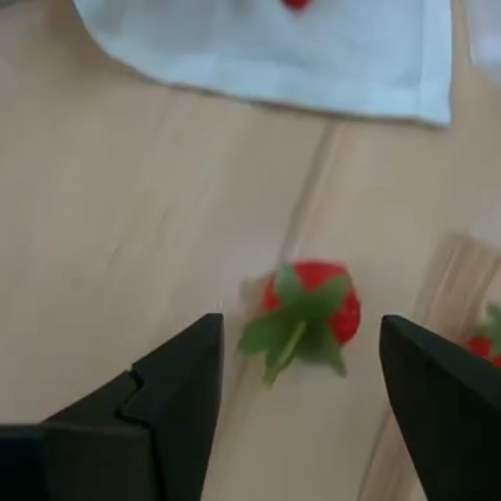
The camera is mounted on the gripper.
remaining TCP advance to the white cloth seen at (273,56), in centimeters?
Around 9.3 cm.
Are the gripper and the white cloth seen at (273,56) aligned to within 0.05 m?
No.
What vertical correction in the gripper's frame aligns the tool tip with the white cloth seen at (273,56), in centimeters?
6.8 cm up.
